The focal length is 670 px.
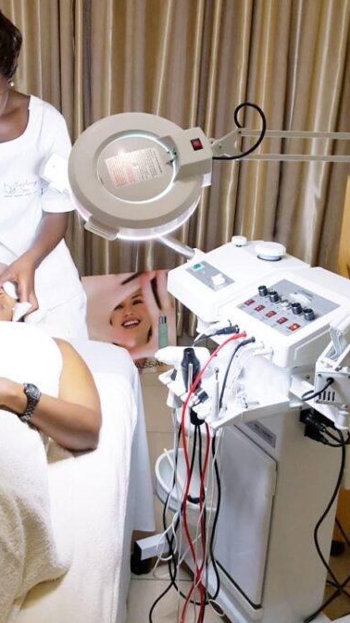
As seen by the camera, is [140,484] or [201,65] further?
[201,65]

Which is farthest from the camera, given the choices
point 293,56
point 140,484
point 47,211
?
point 293,56

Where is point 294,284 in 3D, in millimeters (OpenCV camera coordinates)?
(239, -54, 1352)

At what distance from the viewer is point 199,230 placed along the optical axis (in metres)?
2.75

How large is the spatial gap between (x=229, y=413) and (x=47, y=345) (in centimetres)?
46

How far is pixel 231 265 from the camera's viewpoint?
4.85ft

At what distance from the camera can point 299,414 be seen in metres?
1.30

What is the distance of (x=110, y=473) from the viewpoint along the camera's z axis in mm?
1291

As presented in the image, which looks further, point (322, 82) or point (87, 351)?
point (322, 82)

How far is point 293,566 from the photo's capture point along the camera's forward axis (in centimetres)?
147

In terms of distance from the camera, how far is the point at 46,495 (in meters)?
1.11

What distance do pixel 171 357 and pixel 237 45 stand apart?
162cm

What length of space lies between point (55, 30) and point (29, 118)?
641mm

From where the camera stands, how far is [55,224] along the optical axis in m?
2.11

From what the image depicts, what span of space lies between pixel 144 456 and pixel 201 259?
549 mm

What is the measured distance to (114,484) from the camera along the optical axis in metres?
1.27

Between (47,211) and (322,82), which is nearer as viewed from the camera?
(47,211)

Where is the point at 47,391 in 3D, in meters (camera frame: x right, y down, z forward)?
(-0.26, 0.16, 1.36)

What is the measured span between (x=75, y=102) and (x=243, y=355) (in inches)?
64.9

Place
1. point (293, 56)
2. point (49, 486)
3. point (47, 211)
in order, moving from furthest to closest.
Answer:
point (293, 56), point (47, 211), point (49, 486)

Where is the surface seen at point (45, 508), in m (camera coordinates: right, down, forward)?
(-0.21, 0.32, 1.07)

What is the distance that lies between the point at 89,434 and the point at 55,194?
3.28ft

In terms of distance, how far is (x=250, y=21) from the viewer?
8.07ft
